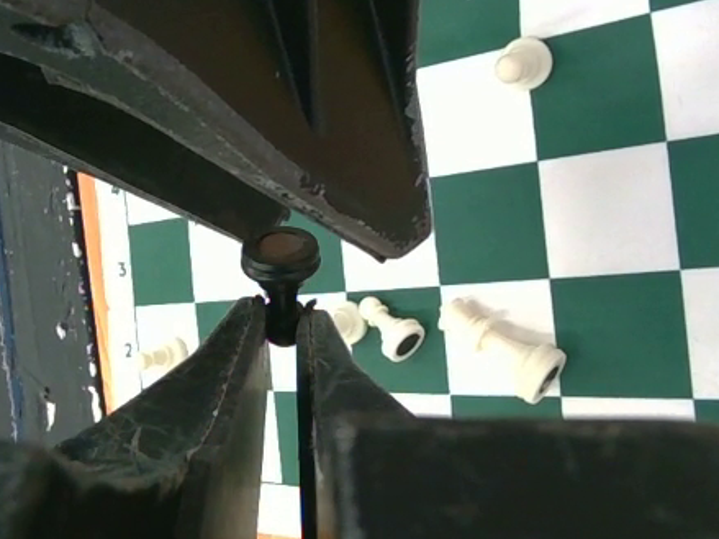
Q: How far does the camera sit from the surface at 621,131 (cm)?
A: About 21.1cm.
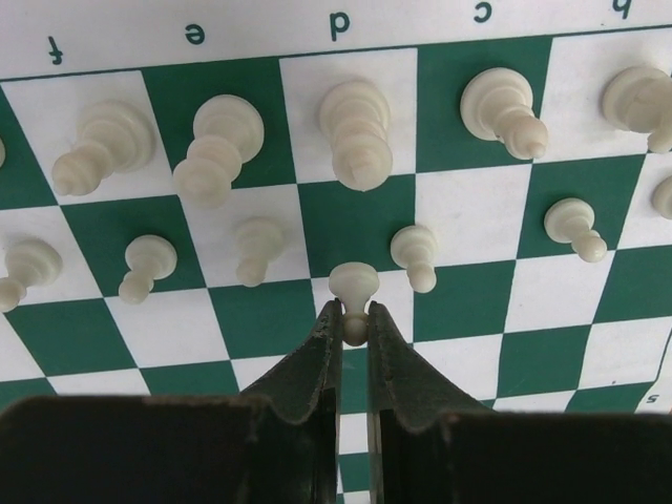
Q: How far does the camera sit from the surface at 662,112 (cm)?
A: About 11.0cm.
